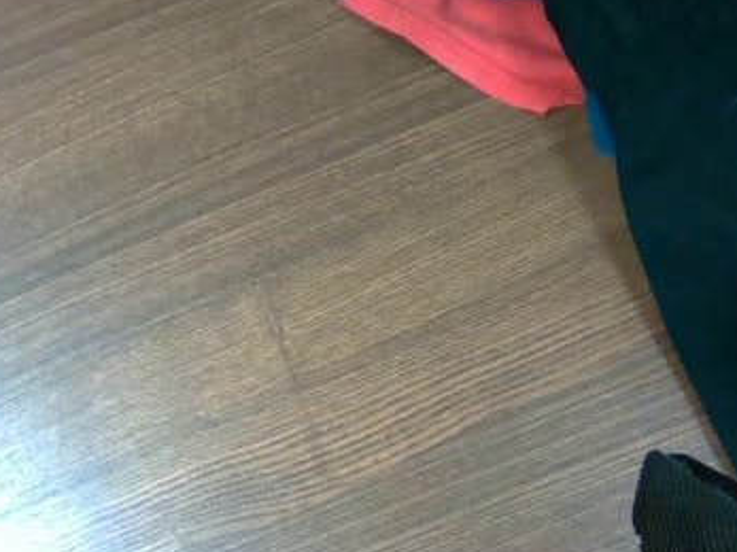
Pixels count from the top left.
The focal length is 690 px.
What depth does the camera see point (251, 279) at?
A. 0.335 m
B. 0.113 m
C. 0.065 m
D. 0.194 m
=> A
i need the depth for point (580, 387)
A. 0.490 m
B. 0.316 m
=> B
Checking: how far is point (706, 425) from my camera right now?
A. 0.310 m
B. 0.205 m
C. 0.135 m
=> A
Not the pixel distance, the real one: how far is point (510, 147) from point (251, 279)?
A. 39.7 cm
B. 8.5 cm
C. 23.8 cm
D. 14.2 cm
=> D
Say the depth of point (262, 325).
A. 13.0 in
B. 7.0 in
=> A
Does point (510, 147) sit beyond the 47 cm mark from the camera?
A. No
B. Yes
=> A
